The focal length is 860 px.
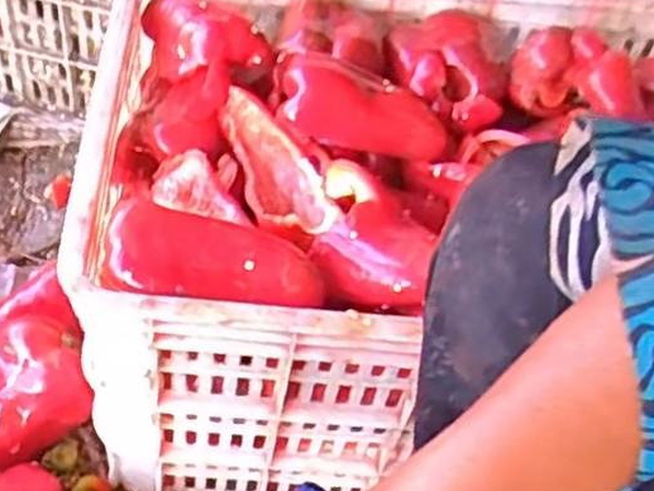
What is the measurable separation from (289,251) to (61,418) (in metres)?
0.266

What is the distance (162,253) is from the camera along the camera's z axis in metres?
0.480

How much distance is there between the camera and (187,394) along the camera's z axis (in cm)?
54.6

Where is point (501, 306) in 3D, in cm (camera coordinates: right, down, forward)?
(6.7, 2.5, 34.5)

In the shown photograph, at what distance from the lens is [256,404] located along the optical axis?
55.4 centimetres

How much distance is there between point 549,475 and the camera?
0.262 metres

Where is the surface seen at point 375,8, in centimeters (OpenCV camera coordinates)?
(3.7, -19.5, 72.9)

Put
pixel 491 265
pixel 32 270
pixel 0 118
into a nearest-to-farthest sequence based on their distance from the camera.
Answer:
pixel 491 265 < pixel 32 270 < pixel 0 118

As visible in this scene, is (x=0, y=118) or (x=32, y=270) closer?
(x=32, y=270)

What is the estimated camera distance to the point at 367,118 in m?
0.597

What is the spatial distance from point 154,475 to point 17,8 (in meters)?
0.517

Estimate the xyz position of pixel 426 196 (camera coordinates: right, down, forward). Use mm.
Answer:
(68, -33, 619)

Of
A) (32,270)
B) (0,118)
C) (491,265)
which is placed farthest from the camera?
(0,118)

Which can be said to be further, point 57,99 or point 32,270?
point 57,99

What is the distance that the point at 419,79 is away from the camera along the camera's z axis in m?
0.649

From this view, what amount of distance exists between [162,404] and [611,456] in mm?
342

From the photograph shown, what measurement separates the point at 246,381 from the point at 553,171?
0.264m

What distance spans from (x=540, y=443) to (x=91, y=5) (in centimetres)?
72.9

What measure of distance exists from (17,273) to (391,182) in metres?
0.387

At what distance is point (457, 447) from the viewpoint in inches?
10.29

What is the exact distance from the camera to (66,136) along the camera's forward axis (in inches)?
36.71

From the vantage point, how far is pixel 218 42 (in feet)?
2.030
